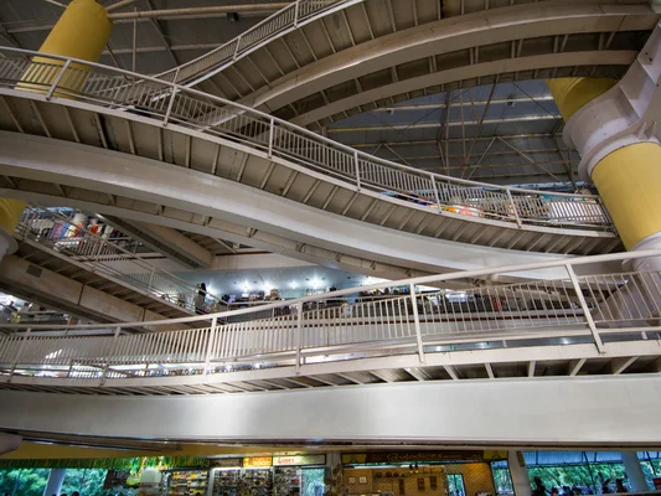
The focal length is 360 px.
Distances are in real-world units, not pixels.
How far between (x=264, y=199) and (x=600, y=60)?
33.4 feet

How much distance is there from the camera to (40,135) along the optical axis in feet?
25.1

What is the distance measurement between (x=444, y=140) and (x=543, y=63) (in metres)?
12.1

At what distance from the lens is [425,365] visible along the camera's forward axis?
192 inches

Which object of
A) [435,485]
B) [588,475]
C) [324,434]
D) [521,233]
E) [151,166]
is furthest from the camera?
[588,475]

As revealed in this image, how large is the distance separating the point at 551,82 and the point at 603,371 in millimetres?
11049

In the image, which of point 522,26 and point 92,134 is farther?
point 522,26

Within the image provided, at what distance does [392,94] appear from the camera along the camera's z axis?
11576 millimetres

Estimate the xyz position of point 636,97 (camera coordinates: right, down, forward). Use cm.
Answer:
(803, -395, 908)

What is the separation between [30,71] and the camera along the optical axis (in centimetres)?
943

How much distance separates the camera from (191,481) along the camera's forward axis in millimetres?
14280

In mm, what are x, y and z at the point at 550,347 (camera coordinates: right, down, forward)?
(2850, 1295, 4539)

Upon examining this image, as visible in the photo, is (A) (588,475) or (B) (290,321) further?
(A) (588,475)

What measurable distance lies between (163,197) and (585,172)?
455 inches

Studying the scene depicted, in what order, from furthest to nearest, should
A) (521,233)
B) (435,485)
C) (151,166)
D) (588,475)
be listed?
1. (588,475)
2. (435,485)
3. (521,233)
4. (151,166)

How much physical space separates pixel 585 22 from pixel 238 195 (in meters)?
9.97

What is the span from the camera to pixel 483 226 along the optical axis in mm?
9603

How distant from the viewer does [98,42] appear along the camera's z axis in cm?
1283

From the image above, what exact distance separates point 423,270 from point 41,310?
1984 cm

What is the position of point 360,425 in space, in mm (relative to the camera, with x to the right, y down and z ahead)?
(457, 2694, 5415)

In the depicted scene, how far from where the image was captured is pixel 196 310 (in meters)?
16.7

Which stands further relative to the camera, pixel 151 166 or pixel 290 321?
pixel 151 166

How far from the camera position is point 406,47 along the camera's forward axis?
9.81 m
